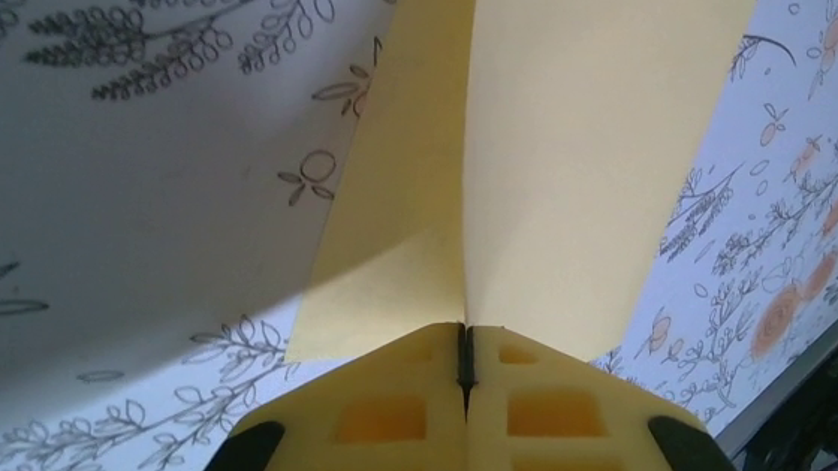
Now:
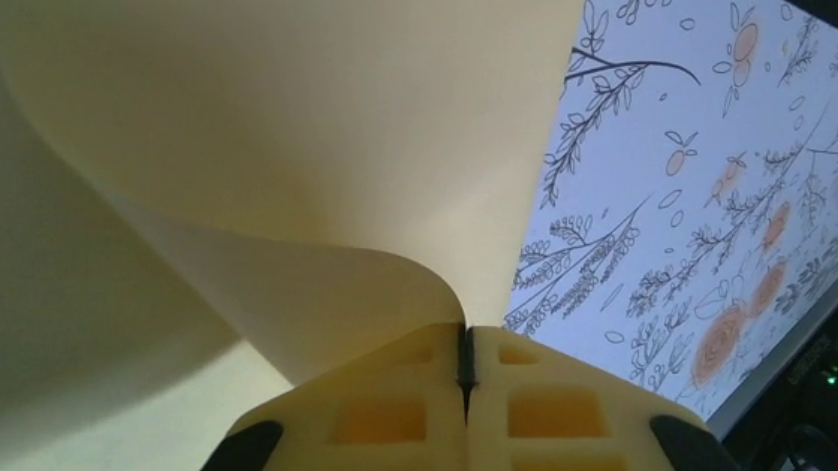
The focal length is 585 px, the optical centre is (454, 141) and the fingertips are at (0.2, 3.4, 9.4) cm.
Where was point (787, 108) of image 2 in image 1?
out of view
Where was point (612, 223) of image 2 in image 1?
[715, 180]
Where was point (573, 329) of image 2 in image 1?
[673, 274]
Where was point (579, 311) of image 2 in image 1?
[680, 258]
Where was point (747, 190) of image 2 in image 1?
[817, 173]
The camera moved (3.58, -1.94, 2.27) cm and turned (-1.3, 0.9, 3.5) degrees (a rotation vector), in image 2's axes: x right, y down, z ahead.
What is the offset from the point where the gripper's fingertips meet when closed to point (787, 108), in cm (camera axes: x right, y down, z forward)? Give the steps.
Same point in image 1: out of view, so can't triangulate
Estimated depth ≈ 21.0 cm
Right of the camera = (x − centre x) × depth ÷ focal length = (787 − 454) × 21.0 ÷ 585 = 12.0 cm
Down from the camera = (y − centre y) × depth ÷ focal length = (108 − 141) × 21.0 ÷ 585 = -1.2 cm
Offset = (right, down, depth) − fingertips = (12.0, -1.2, 21.0) − (0.2, 3.4, 9.4) = (11.8, -4.6, 11.6) cm
Between the fingers? no
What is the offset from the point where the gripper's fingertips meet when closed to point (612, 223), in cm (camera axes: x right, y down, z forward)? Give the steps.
Same point in image 1: (715, 180)
Lens distortion: small
With the camera's turn undone = (715, 180) rotated by (1.3, -0.9, -3.5) degrees = (705, 151)
Shift in x = 705 − 612 = 93 px
Pixels from centre = 705 − 454 = 251 px
Depth = (focal length × move right − pixels from centre × move ahead) ÷ shift = (585 × 3.58 − 251 × 2.27) ÷ 93 = (2094.3 − 569.77) ÷ 93 = 1524.53 ÷ 93 = 16.4 cm
Right of the camera = (x − centre x) × depth ÷ focal length = (612 − 454) × 16.4 ÷ 585 = 4.4 cm
Down from the camera = (y − centre y) × depth ÷ focal length = (223 − 141) × 16.4 ÷ 585 = 2.3 cm
Offset = (right, down, depth) − fingertips = (4.4, 2.3, 16.4) − (0.2, 3.4, 9.4) = (4.2, -1.1, 7.0) cm
Between the fingers? no
